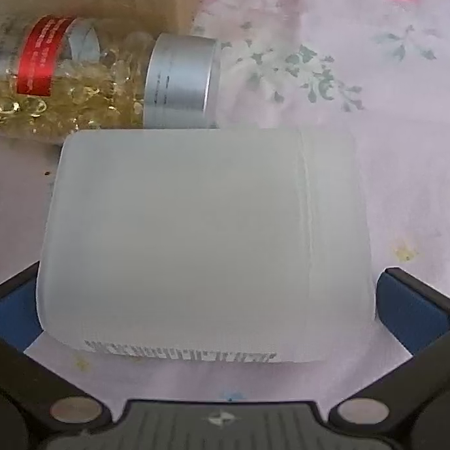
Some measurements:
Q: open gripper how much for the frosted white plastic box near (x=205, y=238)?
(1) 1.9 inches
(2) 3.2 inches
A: (2)
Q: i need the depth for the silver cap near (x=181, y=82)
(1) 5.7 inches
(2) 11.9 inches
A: (1)
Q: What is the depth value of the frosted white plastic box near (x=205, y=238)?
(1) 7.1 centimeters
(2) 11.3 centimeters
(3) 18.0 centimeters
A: (2)
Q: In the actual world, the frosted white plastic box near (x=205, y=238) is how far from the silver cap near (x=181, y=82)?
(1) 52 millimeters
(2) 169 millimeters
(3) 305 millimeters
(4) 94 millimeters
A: (1)
